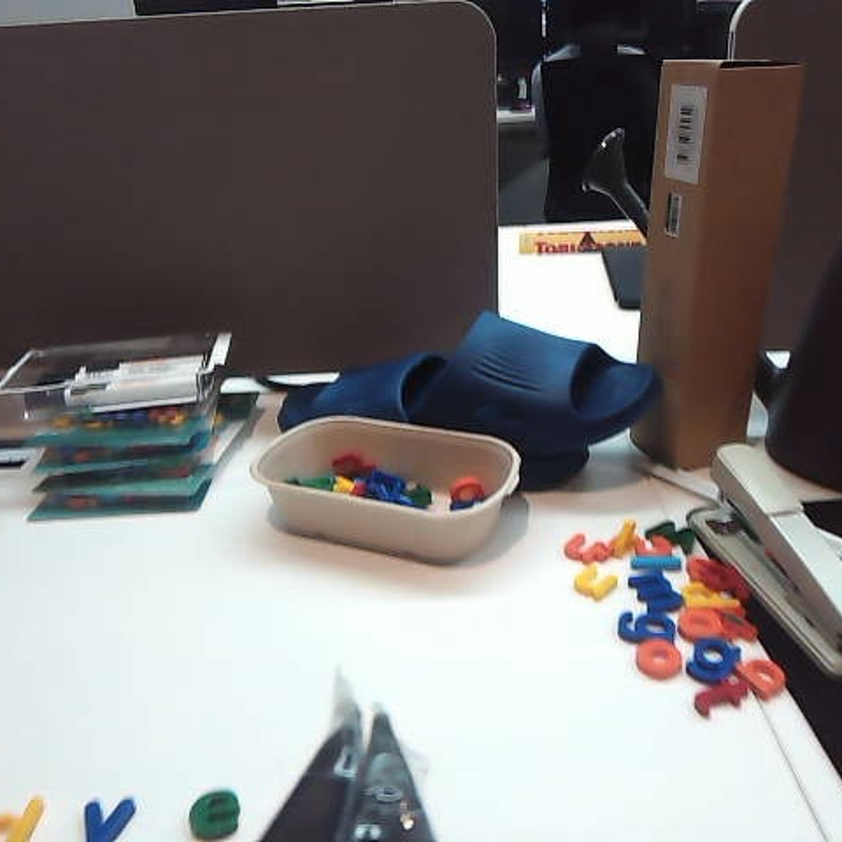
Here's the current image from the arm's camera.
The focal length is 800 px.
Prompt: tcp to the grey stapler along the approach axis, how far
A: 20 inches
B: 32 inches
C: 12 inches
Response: C: 12 inches

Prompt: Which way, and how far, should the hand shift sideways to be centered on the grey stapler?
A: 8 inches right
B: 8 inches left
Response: A: 8 inches right

